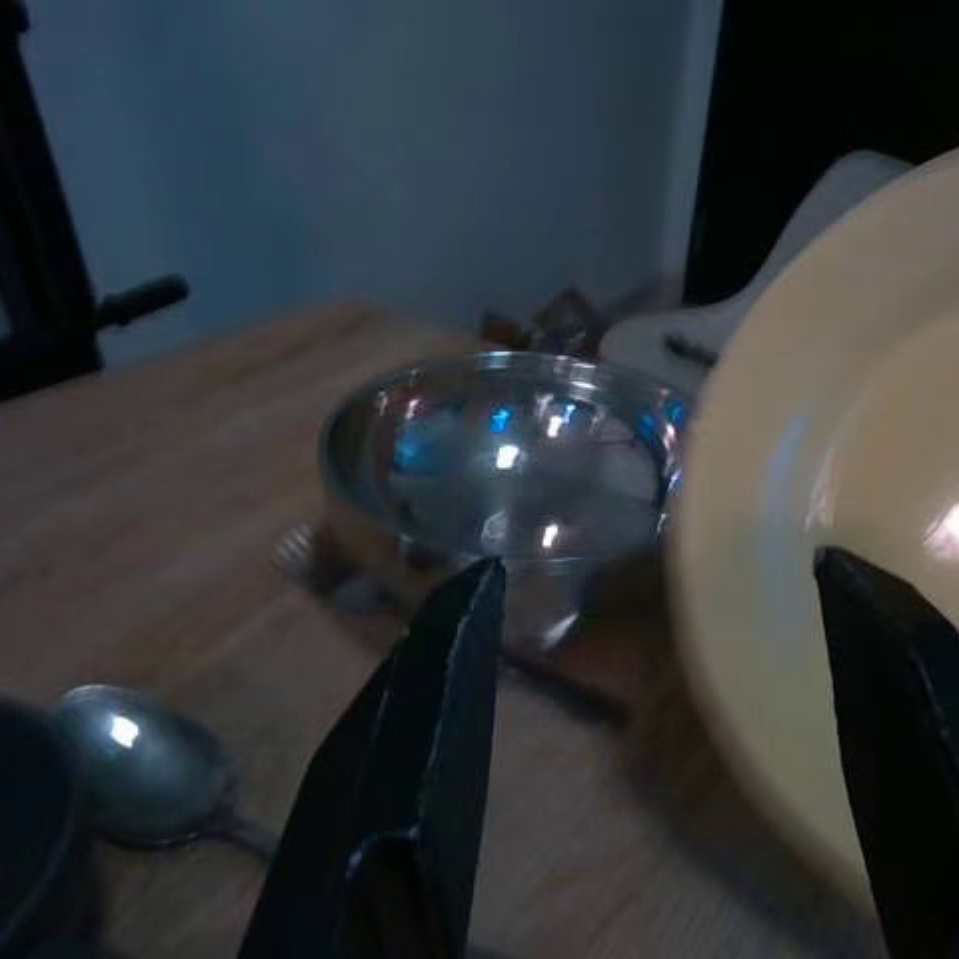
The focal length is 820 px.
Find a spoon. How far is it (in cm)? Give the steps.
Location: (156, 770)
Edge pixels: (157, 846), (171, 709)
Size in pixels = sqrt((171 - 157)^2 + (846 - 709)^2) = 138 px
Real size ≈ 4.2 cm
Depth = focal length * real size / size in pixels = 820 * 4.2 / 138 = 25.0 cm
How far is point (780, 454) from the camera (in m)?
0.192
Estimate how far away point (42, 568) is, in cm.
36.1
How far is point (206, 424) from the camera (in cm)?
48.1
